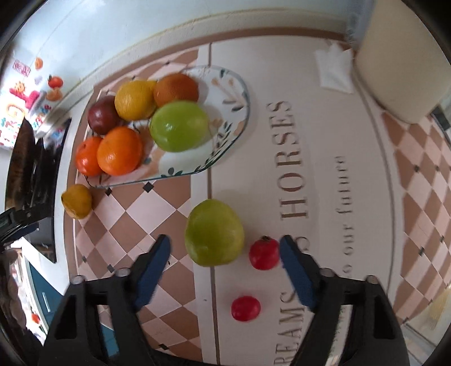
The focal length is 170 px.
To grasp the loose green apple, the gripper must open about 5.1 centimetres.
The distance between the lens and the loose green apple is 13.5 centimetres.
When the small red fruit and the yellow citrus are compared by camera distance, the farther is the yellow citrus.
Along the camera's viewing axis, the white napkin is 16.0 centimetres out.
